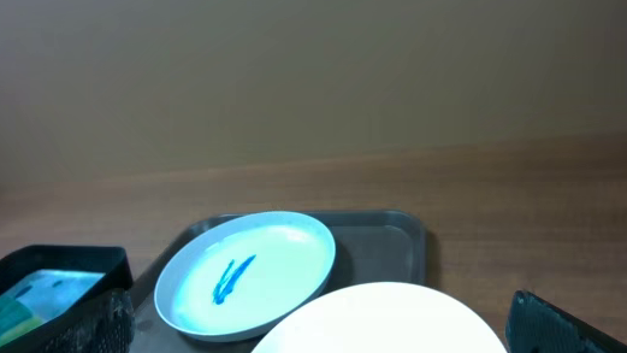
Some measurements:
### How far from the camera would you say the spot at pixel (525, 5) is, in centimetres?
48 cm

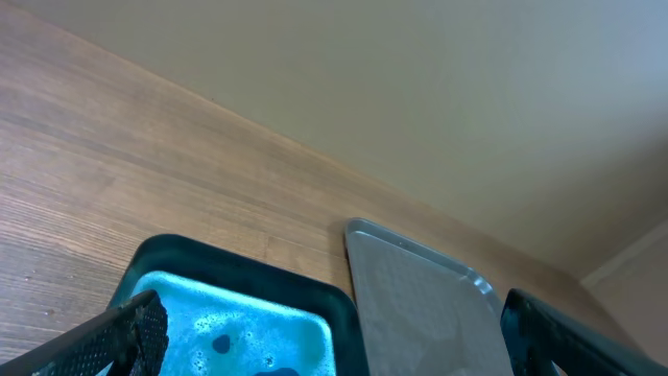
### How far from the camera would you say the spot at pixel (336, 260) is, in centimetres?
41 cm

